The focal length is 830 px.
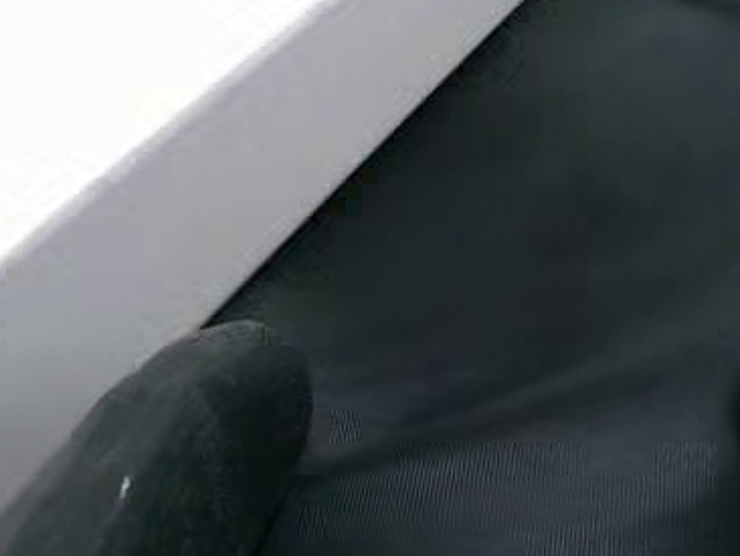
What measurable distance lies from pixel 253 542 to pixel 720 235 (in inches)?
3.10

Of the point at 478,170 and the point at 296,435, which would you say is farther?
the point at 478,170

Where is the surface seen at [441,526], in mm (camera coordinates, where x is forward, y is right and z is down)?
(90, 8, 28)

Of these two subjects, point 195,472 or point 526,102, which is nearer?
point 195,472

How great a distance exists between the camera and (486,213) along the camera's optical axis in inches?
4.89

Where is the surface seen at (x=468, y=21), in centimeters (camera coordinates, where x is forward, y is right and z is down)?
(13.4, 1.6, -4.1)

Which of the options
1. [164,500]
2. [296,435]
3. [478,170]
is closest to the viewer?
[164,500]

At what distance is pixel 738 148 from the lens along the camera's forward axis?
0.414ft

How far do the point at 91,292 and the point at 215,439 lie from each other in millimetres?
27

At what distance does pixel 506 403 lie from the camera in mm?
101

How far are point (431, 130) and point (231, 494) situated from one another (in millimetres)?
77

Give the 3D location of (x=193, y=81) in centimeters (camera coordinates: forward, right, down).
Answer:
(9.7, -2.0, -2.2)

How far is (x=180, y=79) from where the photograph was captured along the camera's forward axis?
0.097 m

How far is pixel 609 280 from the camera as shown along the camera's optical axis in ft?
0.373

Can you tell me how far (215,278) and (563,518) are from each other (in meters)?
0.053

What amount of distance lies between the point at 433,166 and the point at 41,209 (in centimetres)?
6.2

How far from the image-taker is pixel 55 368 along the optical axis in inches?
3.50

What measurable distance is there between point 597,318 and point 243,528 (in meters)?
0.055

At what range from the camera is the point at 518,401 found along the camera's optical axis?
10.1 centimetres

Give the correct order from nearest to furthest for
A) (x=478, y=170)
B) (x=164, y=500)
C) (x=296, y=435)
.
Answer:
1. (x=164, y=500)
2. (x=296, y=435)
3. (x=478, y=170)

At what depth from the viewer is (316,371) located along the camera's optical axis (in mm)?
107

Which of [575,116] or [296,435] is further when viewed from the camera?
[575,116]

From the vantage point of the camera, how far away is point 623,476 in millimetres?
92
